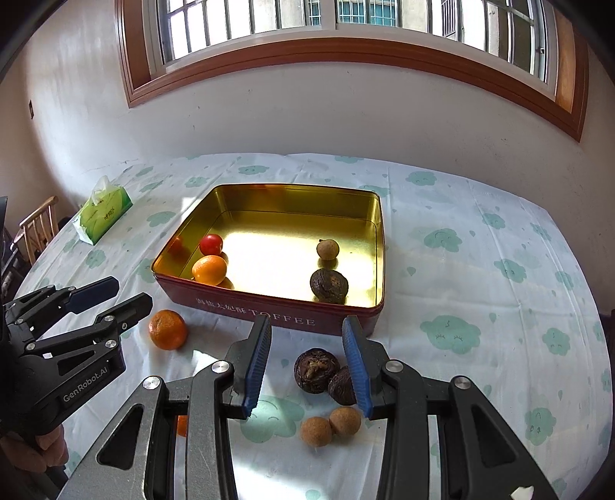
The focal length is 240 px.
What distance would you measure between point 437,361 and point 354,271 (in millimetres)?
134

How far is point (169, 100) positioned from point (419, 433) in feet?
3.067

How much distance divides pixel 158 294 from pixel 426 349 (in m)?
0.308

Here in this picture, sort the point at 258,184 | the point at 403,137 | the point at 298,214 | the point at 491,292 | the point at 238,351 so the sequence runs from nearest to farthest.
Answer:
the point at 238,351 → the point at 491,292 → the point at 258,184 → the point at 298,214 → the point at 403,137

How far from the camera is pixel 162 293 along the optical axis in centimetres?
25.5

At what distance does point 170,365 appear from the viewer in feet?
0.628

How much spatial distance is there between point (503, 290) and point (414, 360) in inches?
6.64

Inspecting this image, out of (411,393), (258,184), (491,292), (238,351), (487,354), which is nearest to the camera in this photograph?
(411,393)

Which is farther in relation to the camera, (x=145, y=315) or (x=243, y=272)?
(x=243, y=272)

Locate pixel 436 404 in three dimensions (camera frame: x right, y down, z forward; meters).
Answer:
(0.044, 0.048, 0.060)

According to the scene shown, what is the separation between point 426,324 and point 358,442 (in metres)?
0.131

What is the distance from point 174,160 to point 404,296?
66.7 centimetres

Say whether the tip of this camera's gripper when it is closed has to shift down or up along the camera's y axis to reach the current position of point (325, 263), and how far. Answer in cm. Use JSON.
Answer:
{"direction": "up", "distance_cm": 3.4}

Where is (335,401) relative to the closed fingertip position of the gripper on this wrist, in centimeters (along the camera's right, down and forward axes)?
(2.3, 7.9, 4.1)

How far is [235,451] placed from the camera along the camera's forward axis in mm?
140

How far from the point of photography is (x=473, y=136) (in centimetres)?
42.7

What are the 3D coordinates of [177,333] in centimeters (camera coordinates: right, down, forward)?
(-12.4, 7.0, 19.7)

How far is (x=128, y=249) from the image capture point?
0.317 metres

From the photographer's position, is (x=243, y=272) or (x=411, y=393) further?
(x=243, y=272)

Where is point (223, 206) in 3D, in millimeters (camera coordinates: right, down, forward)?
(-129, -85, 348)

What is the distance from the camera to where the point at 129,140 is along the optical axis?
0.718 m

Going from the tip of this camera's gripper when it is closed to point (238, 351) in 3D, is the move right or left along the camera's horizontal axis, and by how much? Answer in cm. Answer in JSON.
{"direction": "left", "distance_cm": 2.8}

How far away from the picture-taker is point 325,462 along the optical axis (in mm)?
134

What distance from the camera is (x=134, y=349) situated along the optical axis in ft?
0.659

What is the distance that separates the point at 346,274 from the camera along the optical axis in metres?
0.261

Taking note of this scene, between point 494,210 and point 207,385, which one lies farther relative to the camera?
point 494,210

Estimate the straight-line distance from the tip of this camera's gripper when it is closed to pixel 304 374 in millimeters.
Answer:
65
